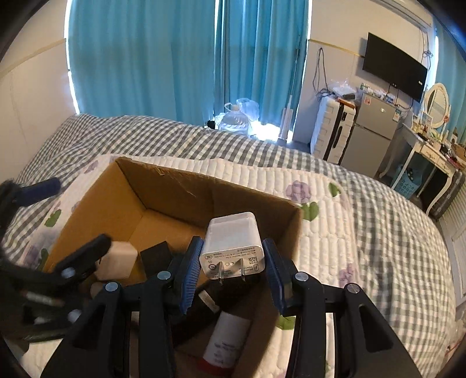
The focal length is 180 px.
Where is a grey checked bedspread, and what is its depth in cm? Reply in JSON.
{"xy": [175, 137], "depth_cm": 39.6}
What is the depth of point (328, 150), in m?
1.381
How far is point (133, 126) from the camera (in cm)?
41.7
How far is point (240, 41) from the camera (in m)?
1.387
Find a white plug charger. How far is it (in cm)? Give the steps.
Position in the image: (233, 241)
Edge pixels: (200, 253), (261, 242)
Apparent span = sqrt((261 - 200)^2 + (253 - 242)^2) = 62 px
Actual span: about 3.7 cm
Depth = focal length * actual span / apparent span = 180 * 3.7 / 62 = 10.7 cm
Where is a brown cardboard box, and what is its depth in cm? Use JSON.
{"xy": [175, 186], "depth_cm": 18.7}
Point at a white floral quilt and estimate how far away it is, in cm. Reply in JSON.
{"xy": [320, 233], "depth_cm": 23.5}
